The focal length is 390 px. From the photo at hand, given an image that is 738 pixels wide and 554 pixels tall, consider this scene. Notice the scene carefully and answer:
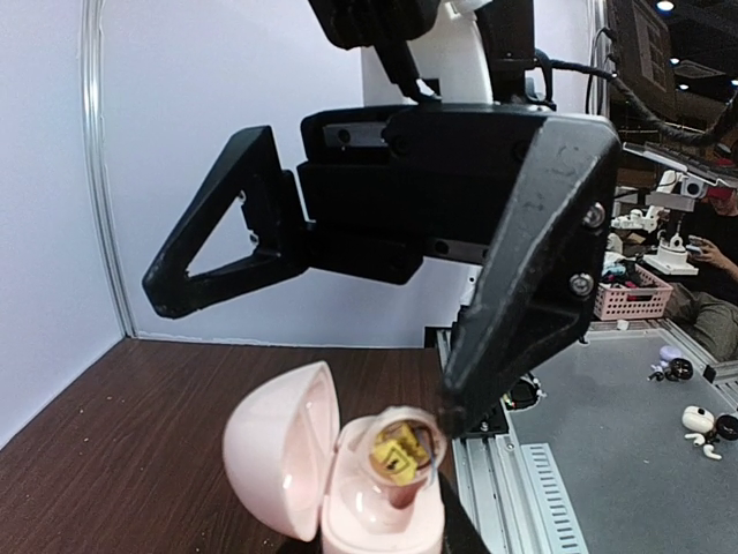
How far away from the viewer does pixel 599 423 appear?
477 mm

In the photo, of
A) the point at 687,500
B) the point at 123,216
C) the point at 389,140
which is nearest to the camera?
the point at 389,140

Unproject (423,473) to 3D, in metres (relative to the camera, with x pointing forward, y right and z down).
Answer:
(0.067, 0.008, 0.034)

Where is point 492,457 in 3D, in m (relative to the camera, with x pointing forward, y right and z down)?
(0.443, 0.144, 0.212)

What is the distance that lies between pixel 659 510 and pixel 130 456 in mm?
679

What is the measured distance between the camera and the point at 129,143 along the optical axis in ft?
2.19

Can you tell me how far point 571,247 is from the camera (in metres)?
0.09

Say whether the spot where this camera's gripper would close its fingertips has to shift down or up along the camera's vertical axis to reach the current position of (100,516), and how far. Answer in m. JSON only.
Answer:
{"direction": "down", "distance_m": 0.220}

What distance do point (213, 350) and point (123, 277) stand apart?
31.4cm

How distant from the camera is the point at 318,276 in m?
0.74

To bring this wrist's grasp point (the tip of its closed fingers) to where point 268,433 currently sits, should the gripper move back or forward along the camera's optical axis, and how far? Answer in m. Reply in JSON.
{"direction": "back", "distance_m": 0.035}

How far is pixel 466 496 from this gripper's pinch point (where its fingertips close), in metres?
0.36

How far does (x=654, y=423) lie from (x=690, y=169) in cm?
38.6

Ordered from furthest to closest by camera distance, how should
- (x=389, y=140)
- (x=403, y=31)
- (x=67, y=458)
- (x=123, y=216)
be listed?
(x=123, y=216)
(x=67, y=458)
(x=389, y=140)
(x=403, y=31)

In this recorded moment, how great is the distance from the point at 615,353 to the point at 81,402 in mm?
991

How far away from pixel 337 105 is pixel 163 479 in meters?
0.64

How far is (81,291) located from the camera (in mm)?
659

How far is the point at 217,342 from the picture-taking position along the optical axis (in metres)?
0.79

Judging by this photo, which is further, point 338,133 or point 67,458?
point 67,458

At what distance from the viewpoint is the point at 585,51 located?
54.3cm

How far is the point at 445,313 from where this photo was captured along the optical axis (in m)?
0.75

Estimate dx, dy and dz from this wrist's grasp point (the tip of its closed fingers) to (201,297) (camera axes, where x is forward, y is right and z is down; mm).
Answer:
(28, -61, -50)

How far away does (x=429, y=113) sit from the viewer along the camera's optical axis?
0.11 metres

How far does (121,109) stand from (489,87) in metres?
0.85

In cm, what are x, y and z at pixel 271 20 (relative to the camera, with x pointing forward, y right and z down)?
(57.4, -19.6, -49.0)

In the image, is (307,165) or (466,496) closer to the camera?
(307,165)
